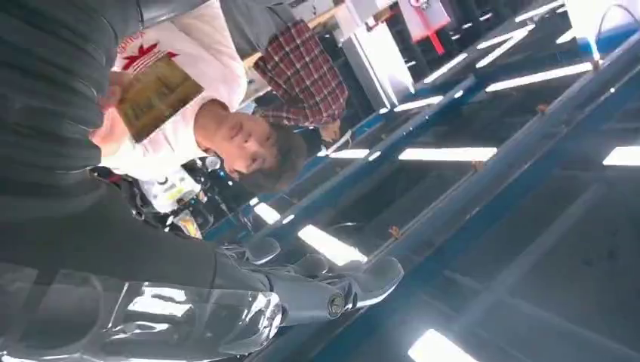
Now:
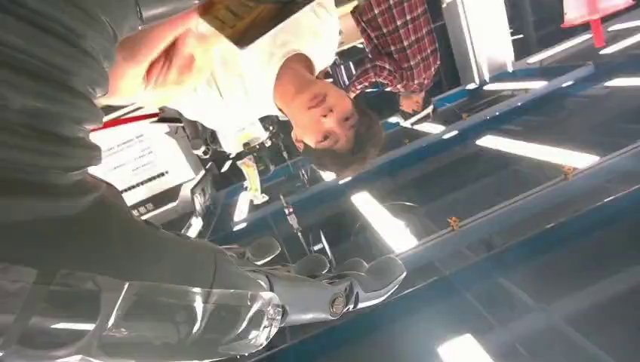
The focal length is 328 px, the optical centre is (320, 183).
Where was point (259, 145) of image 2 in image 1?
[194, 199]
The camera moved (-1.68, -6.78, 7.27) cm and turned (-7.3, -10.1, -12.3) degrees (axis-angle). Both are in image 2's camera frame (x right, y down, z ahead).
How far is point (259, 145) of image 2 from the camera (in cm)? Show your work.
Same point in image 1: (194, 199)
Lens distortion: small
Corrected for the turn = (194, 199) rotated by (7.3, 10.1, 12.3) degrees = (260, 138)
Disparity in y = 138 - 145 = -7 px, too small to triangulate
Estimated depth ≈ 212.1 cm
